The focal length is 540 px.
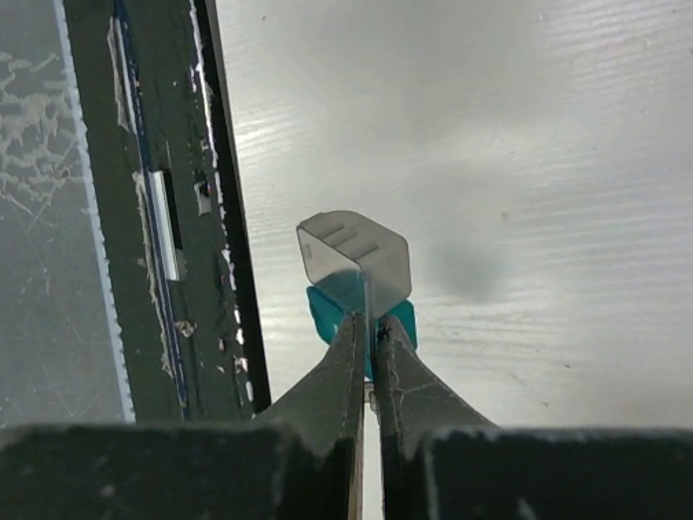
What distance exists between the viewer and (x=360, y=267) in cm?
16.6

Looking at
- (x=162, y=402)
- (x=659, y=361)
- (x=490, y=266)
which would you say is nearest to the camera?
(x=659, y=361)

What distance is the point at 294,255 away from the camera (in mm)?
296

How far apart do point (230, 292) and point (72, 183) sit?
15.9 cm

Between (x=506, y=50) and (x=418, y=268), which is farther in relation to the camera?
(x=418, y=268)

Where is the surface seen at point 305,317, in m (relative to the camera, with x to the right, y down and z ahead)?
(-0.022, 0.032, 0.298)

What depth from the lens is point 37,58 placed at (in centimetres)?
39.4

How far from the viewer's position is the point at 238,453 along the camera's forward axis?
0.034m

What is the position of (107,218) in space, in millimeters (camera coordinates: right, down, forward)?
(-161, -28, 372)

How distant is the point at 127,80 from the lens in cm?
34.4

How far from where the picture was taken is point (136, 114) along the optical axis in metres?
0.345

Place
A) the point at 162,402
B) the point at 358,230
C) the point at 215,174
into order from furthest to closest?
1. the point at 162,402
2. the point at 215,174
3. the point at 358,230

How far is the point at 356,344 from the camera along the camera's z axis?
0.391 ft

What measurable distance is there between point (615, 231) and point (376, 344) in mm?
135

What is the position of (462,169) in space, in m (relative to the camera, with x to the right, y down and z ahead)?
(0.052, -0.040, 0.238)

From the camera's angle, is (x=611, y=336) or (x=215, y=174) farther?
(x=215, y=174)

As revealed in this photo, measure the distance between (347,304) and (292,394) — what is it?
0.298 ft

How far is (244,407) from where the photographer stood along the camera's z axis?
1.086 feet

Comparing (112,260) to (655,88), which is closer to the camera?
(655,88)

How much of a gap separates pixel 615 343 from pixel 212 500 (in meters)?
0.216

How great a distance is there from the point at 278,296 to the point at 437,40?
159mm

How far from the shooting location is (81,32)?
36.2cm

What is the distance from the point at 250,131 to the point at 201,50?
58 mm
